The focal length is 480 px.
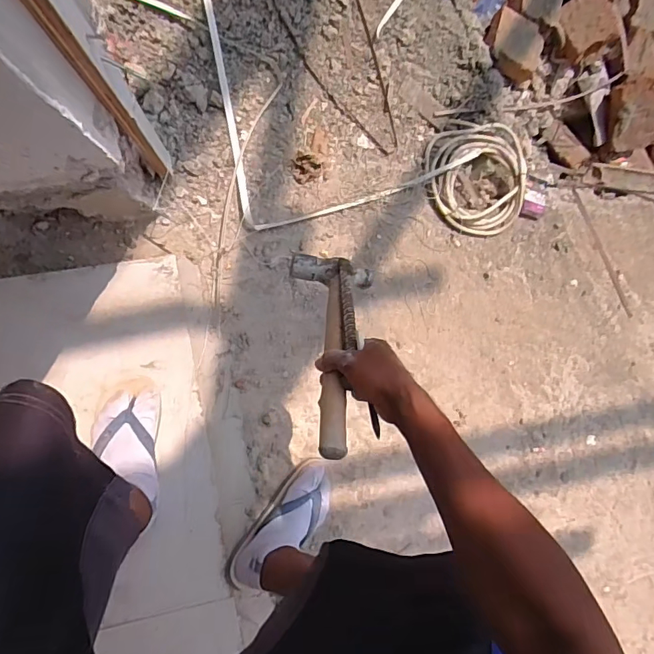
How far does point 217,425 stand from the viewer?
0.846 m

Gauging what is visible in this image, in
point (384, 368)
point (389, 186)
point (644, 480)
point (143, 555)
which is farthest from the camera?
point (644, 480)

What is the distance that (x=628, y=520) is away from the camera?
1.167 metres

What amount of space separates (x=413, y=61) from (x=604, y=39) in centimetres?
44.2

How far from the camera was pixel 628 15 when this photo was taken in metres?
1.058

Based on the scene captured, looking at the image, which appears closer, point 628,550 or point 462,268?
point 462,268

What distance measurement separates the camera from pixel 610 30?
100.5 centimetres

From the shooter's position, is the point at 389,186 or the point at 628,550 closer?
the point at 389,186

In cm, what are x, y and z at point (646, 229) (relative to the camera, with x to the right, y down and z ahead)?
(75.5, -23.1, 112.8)

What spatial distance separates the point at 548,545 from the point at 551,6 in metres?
1.103

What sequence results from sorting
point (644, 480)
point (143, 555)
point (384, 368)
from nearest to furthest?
point (384, 368)
point (143, 555)
point (644, 480)

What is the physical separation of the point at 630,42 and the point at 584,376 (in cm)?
74.4

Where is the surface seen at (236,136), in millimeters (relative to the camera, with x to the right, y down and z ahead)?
(-155, -327, 820)

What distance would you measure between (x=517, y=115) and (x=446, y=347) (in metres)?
0.537

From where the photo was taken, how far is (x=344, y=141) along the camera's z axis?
89.1cm

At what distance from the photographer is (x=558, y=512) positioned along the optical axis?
1087mm

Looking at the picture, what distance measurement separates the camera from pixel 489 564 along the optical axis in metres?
0.379

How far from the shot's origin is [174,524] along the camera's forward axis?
0.824 meters

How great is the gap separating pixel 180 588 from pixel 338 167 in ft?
2.635

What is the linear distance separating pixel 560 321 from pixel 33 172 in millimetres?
1022

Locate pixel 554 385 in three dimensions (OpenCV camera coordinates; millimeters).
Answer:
(516, 133, 1083)

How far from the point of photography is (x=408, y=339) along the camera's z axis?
3.108ft

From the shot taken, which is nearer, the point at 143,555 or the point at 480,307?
the point at 143,555
